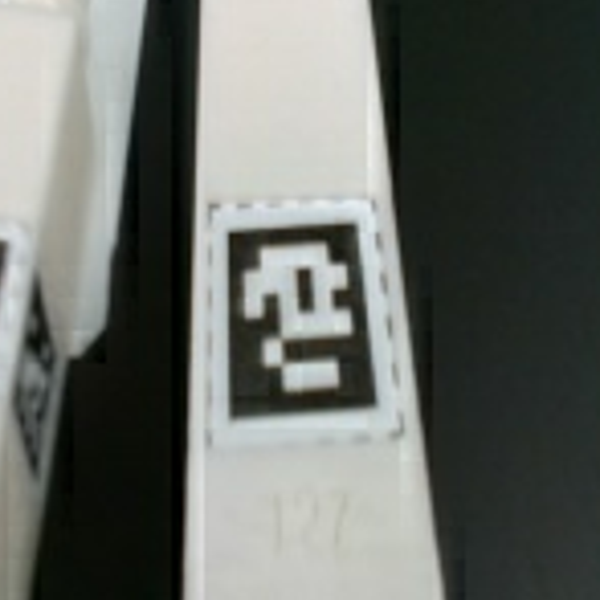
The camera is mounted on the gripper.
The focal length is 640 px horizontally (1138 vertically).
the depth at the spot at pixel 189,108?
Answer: The spot at pixel 189,108 sits about 8in away.
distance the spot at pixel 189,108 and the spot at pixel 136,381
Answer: Around 2in.
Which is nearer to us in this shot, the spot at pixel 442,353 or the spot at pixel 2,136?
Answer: It looks like the spot at pixel 2,136 is nearer.
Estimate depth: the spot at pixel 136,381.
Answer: Maybe 6in.
